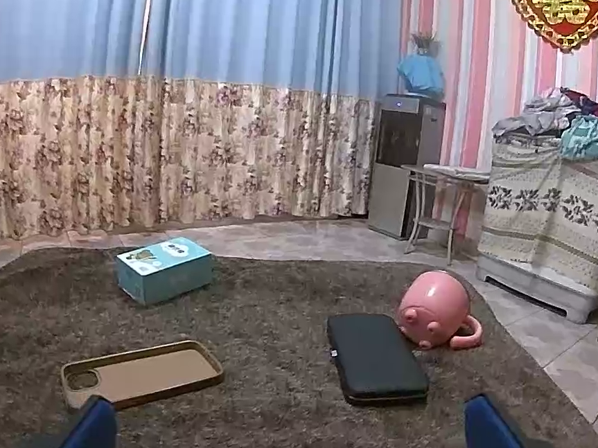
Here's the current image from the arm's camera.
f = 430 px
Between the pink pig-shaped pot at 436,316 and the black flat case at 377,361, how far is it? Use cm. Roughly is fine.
10 cm
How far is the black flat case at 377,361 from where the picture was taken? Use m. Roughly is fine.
0.41 m
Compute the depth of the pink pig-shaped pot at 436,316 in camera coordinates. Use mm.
452 mm
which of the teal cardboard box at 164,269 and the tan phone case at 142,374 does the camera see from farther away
the teal cardboard box
